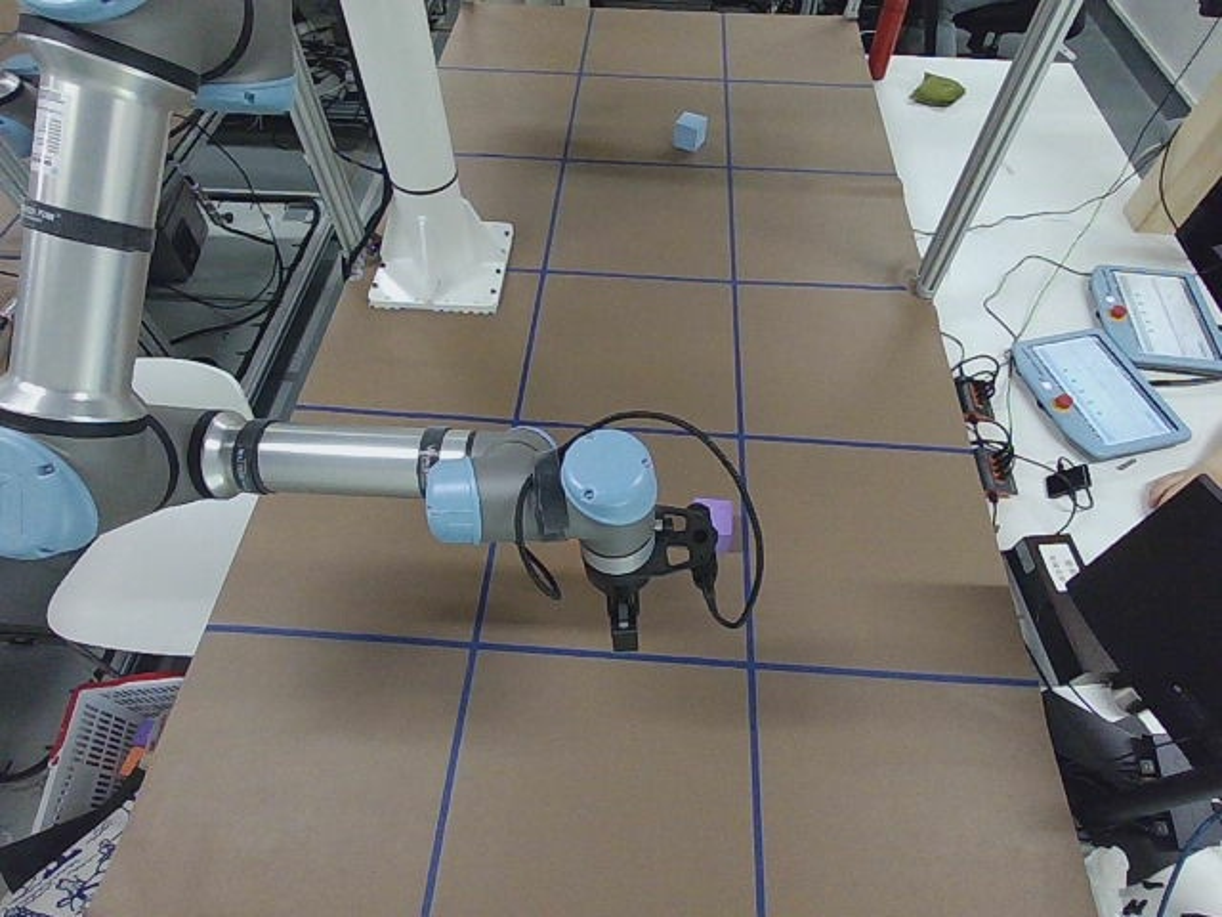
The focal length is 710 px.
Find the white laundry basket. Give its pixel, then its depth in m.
(109, 726), 1.651 m
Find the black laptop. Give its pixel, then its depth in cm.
(1152, 600), 87.3 cm
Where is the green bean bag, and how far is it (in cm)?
(938, 90), 203.6 cm
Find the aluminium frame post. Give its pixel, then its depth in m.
(1047, 33), 1.019 m
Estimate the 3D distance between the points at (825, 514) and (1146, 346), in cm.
88.8
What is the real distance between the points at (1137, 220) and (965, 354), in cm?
67.1
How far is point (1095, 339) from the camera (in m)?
1.47
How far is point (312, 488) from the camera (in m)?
0.73
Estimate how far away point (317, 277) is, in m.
2.64
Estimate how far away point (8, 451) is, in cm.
54.8
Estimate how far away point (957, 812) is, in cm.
89.5
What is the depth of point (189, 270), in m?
2.45
